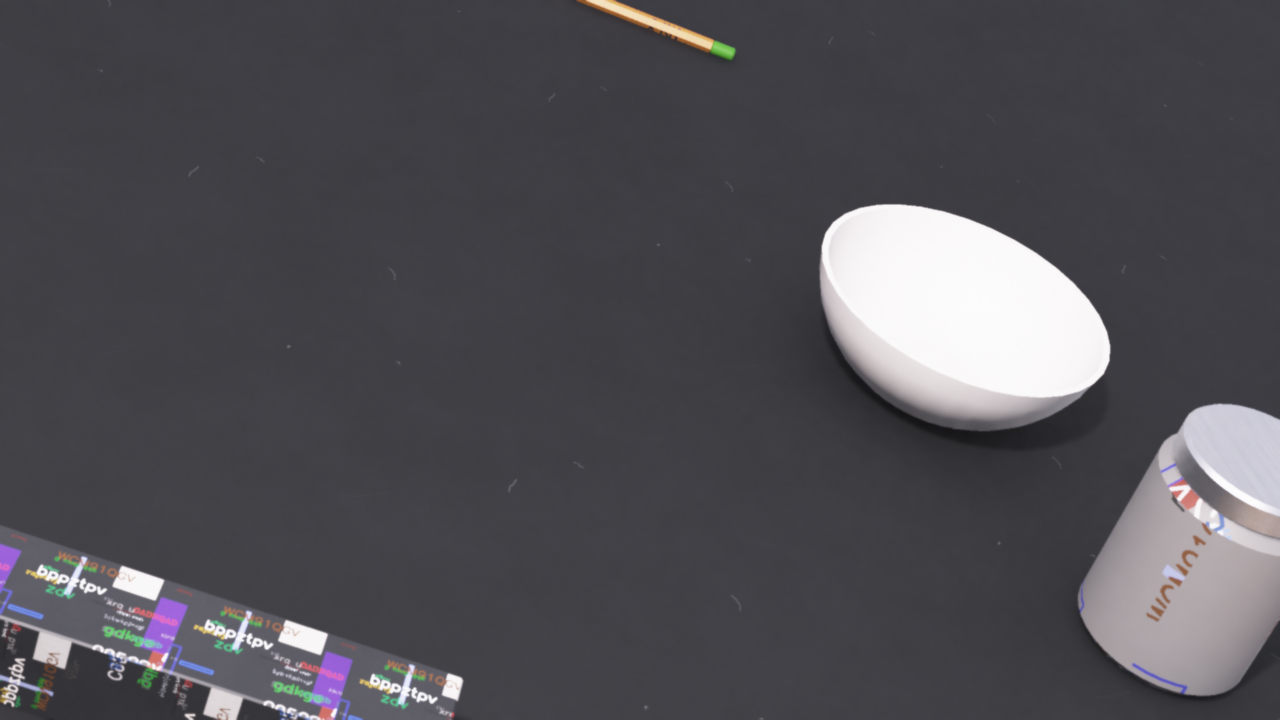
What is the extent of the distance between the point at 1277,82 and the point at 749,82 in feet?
1.48

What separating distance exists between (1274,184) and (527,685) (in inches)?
30.45

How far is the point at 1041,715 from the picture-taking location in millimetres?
1063

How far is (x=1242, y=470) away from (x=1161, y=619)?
76 mm

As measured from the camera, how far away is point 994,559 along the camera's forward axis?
1142 mm

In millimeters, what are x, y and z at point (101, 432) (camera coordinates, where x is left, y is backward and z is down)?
(221, -1010, 30)

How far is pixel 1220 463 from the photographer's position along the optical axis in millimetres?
1056

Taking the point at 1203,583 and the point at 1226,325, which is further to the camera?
the point at 1226,325

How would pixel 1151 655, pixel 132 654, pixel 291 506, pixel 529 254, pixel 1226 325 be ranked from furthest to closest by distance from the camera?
pixel 1226 325
pixel 529 254
pixel 1151 655
pixel 291 506
pixel 132 654

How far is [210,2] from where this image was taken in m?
1.31

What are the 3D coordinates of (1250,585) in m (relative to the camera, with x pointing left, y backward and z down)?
(-0.263, -1.060, 0.097)

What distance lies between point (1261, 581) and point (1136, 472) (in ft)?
0.61

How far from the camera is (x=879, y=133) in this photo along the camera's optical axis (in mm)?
1440

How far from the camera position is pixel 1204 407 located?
1.09 meters

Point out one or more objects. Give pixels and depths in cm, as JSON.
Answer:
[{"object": "bowl", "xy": [956, 319], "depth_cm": 127.7}]

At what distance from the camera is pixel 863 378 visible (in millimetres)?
1198

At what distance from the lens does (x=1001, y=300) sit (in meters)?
1.28
